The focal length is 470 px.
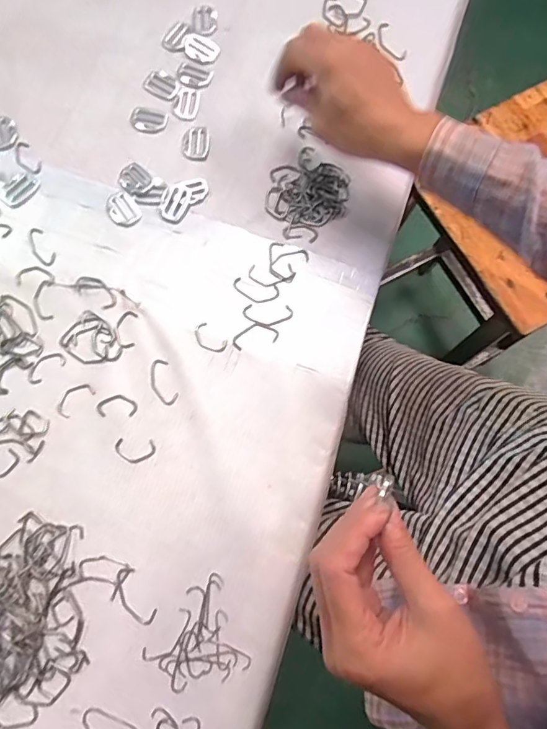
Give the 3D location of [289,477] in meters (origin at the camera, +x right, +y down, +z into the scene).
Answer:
(0.013, 0.091, 0.381)

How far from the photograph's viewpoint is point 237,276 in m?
0.418

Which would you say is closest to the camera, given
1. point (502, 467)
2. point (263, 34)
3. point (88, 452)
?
point (88, 452)

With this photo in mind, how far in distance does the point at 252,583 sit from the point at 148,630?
0.085m

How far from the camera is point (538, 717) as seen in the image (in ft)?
0.984

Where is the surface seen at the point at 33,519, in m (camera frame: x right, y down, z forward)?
(-0.189, 0.122, 0.370)

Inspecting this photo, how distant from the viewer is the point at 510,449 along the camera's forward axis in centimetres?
42.7

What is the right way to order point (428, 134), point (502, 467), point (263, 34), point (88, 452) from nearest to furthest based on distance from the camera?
point (428, 134) < point (88, 452) < point (502, 467) < point (263, 34)

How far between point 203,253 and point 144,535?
242 mm

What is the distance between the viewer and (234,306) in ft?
1.352

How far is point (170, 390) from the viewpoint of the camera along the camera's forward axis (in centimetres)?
39.4

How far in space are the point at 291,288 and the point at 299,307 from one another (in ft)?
0.061

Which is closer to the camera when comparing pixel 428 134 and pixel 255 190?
pixel 428 134

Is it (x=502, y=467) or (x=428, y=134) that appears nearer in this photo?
(x=428, y=134)

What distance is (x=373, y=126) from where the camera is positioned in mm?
342

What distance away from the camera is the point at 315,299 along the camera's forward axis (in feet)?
1.355

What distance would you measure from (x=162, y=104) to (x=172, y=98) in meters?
0.012

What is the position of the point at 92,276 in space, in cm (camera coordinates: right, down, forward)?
(-16.0, -7.8, 41.4)

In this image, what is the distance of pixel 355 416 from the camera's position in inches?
25.55

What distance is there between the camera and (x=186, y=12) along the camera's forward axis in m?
0.479

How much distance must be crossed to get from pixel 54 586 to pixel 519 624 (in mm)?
335

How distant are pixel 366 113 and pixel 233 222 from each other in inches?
5.76

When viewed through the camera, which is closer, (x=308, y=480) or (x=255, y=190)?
(x=308, y=480)
